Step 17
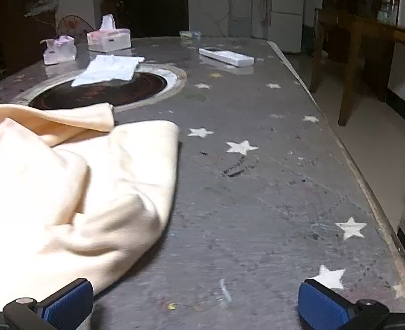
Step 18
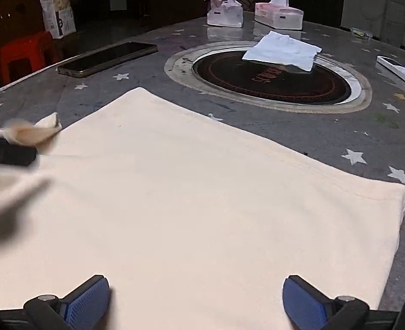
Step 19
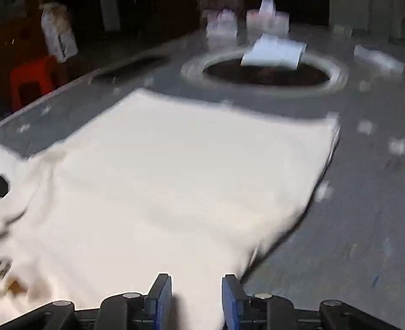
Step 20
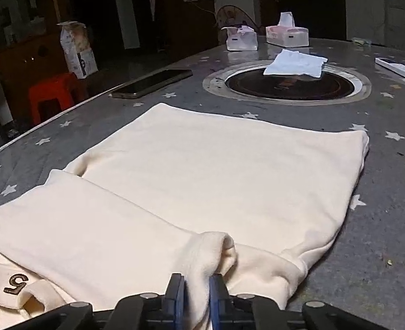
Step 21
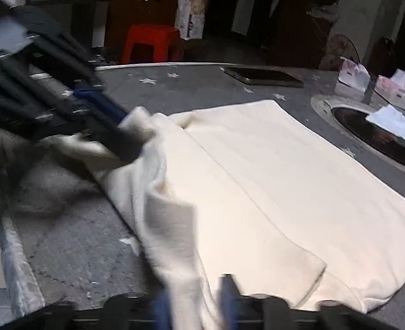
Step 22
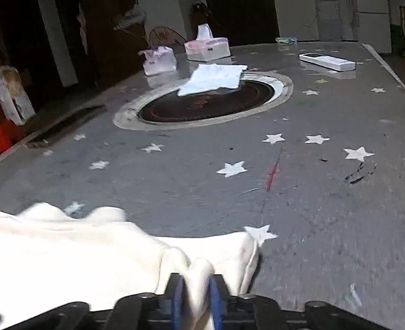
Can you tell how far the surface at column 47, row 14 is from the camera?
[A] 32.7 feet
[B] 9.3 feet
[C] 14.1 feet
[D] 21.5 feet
[C]
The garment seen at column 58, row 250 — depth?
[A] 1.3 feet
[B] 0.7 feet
[B]
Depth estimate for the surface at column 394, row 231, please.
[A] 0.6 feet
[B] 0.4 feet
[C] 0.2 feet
[A]
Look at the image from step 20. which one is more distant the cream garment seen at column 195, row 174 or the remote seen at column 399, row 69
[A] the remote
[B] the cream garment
[A]
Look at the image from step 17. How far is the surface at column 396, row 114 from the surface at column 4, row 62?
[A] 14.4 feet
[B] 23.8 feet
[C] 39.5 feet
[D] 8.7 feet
[A]
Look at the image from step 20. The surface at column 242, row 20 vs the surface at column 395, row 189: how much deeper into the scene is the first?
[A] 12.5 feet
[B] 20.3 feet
[A]
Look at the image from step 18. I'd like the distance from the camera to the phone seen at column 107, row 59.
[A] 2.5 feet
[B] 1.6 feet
[B]
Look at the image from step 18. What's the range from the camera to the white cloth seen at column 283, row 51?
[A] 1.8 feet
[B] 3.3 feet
[A]
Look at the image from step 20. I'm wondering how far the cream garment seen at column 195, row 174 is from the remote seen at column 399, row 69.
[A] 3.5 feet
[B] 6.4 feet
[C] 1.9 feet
[C]
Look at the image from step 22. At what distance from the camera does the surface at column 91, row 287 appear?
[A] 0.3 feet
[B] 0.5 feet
[B]
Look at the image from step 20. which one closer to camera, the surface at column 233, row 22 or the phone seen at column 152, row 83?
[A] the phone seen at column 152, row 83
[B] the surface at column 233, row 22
[A]
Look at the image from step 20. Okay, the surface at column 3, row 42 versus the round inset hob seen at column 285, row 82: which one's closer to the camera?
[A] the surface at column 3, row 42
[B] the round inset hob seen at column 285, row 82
[B]
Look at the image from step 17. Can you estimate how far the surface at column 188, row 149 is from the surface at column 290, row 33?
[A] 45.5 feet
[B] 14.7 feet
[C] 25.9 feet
[B]
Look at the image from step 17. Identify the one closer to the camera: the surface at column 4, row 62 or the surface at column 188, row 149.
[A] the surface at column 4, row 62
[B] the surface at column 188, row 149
[B]
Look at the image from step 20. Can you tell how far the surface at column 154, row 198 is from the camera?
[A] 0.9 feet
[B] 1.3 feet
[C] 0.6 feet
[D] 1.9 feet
[A]
